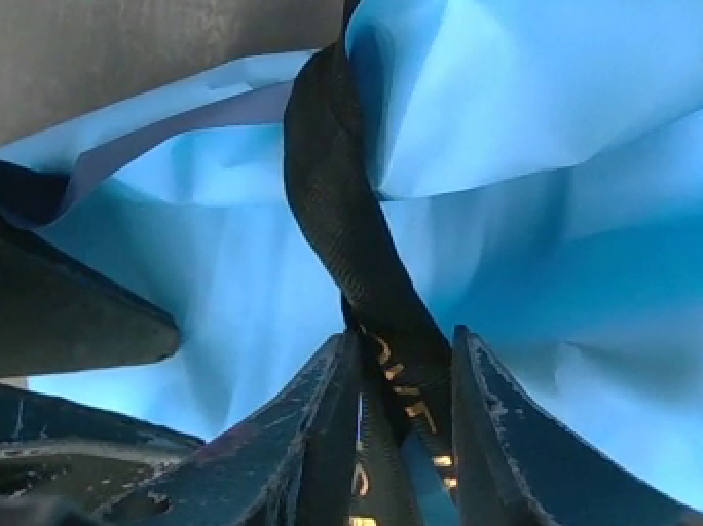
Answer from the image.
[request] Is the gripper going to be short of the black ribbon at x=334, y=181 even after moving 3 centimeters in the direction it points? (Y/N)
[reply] N
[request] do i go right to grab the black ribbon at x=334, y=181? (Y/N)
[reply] N
